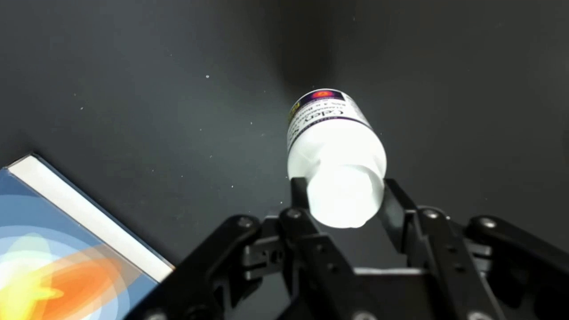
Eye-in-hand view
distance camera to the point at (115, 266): 321mm
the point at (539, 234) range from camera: 415mm
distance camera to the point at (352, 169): 153mm
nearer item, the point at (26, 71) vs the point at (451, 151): the point at (26, 71)
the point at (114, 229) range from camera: 335mm
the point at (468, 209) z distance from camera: 391mm
